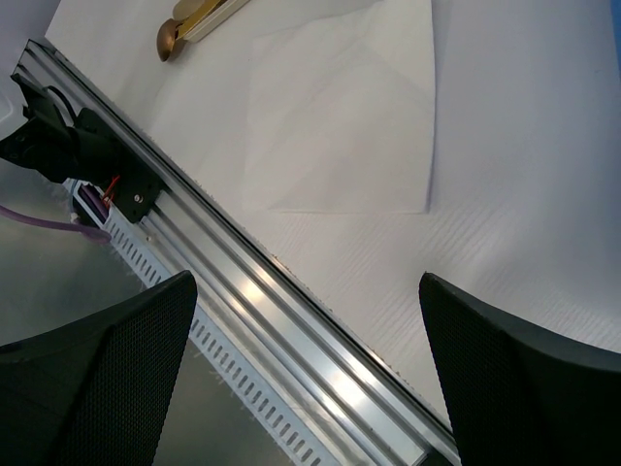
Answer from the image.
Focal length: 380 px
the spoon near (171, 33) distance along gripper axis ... 39 centimetres
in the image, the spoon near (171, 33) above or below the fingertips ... above
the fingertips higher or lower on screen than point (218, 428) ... higher
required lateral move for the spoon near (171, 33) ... left
